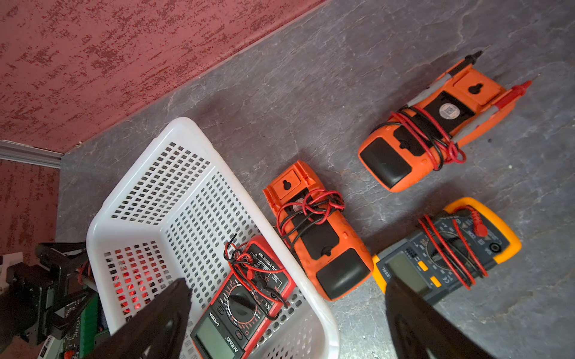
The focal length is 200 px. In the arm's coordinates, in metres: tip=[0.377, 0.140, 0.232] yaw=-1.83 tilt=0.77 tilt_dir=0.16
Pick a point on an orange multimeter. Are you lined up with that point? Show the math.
Orange multimeter: at (328, 248)
Going straight down, the gripper lands at: (334, 251)
Gap right in the image ≈ -0.008 m
Gap up in the image ≈ 0.002 m
Image right, in the arm's axes = (cos(yaw), sin(yaw)) = (cos(-1.83), sin(-1.83)) = (-0.256, -0.967)
Image up, in the arm's axes = (-sin(yaw), cos(yaw)) = (0.967, -0.256)
Move = gap right · image right + gap up · image up = -0.008 · (-0.256, -0.967) + 0.002 · (0.967, -0.256) = (0.004, 0.007) m
Target = tip + move = (0.377, 0.140) + (0.004, 0.007) = (0.381, 0.147) m
Distance to move = √(0.004² + 0.007²) = 0.008 m
Lined up (within 0.02 m)? 0.008 < 0.02, so yes
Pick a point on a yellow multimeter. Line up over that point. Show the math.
Yellow multimeter: at (460, 243)
Going straight down, the gripper lands at: (334, 251)
Gap right in the image ≈ 0.128 m
Gap up in the image ≈ 0.011 m
Image right, in the arm's axes = (cos(yaw), sin(yaw)) = (cos(-1.83), sin(-1.83)) = (-0.256, -0.967)
Image up, in the arm's axes = (-sin(yaw), cos(yaw)) = (0.967, -0.256)
Move = gap right · image right + gap up · image up = 0.128 · (-0.256, -0.967) + 0.011 · (0.967, -0.256) = (-0.022, -0.127) m
Target = tip + move = (0.377, 0.140) + (-0.022, -0.127) = (0.355, 0.013) m
Distance to move = √((-0.022)² + (-0.127)²) = 0.129 m
Lined up to begin with (within 0.02 m)? 0.129 ≥ 0.02, so no
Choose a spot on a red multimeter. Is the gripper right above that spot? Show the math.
Red multimeter: at (234, 322)
Going straight down, the gripper lands at: (334, 251)
Gap right in the image ≈ -0.144 m
Gap up in the image ≈ -0.097 m
Image right, in the arm's axes = (cos(yaw), sin(yaw)) = (cos(-1.83), sin(-1.83)) = (-0.256, -0.967)
Image up, in the arm's axes = (-sin(yaw), cos(yaw)) = (0.967, -0.256)
Move = gap right · image right + gap up · image up = -0.144 · (-0.256, -0.967) + (-0.097) · (0.967, -0.256) = (-0.057, 0.164) m
Target = tip + move = (0.377, 0.140) + (-0.057, 0.164) = (0.320, 0.304) m
Distance to move = √((-0.057)² + 0.164²) = 0.174 m
Lined up (within 0.02 m)? 0.174 ≥ 0.02, so no
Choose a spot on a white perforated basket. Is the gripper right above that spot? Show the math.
White perforated basket: at (178, 205)
Going straight down, the gripper lands at: (334, 251)
Gap right in the image ≈ -0.302 m
Gap up in the image ≈ 0.062 m
Image right, in the arm's axes = (cos(yaw), sin(yaw)) = (cos(-1.83), sin(-1.83)) = (-0.256, -0.967)
Image up, in the arm's axes = (-sin(yaw), cos(yaw)) = (0.967, -0.256)
Move = gap right · image right + gap up · image up = -0.302 · (-0.256, -0.967) + 0.062 · (0.967, -0.256) = (0.137, 0.276) m
Target = tip + move = (0.377, 0.140) + (0.137, 0.276) = (0.514, 0.416) m
Distance to move = √(0.137² + 0.276²) = 0.308 m
Lined up (within 0.02 m)? 0.308 ≥ 0.02, so no
